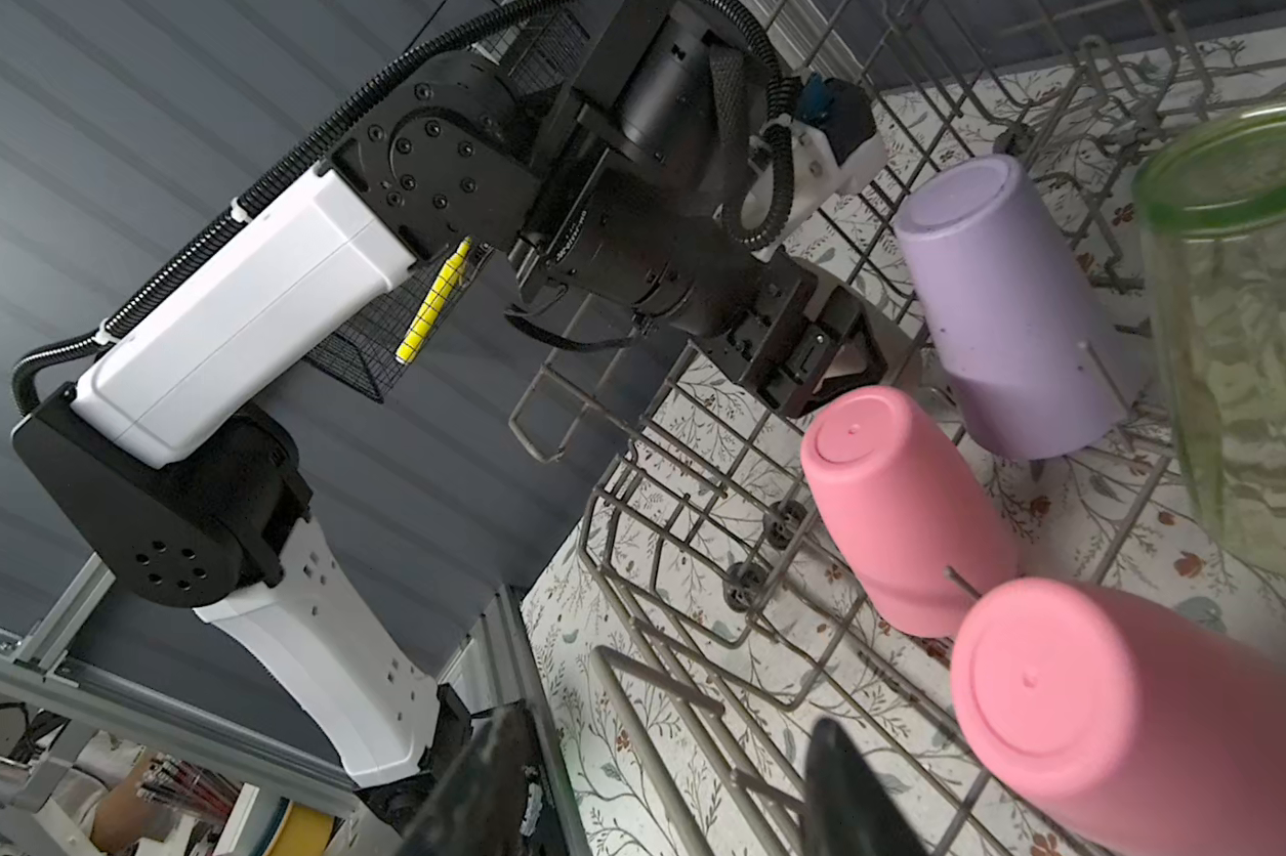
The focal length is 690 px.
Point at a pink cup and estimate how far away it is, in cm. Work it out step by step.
Position in the image: (1150, 731)
Opposite edges: (1094, 840), (1196, 624)
Size in the image = sqrt((1196 - 1094)**2 + (840 - 624)**2) = 239 px
Actual size ~ 6.6 cm
Depth = focal length * actual size / size in the image = 690 * 6.6 / 239 = 19.1 cm
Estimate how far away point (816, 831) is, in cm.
8.6
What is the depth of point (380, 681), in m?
0.473
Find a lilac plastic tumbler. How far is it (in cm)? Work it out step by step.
Position in the image: (1020, 331)
Opposite edges: (925, 184), (1085, 446)
Size in the image = sqrt((1085 - 925)**2 + (446 - 184)**2) = 307 px
Actual size ~ 14.1 cm
Depth = focal length * actual size / size in the image = 690 * 14.1 / 307 = 31.7 cm
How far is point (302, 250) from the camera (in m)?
0.293
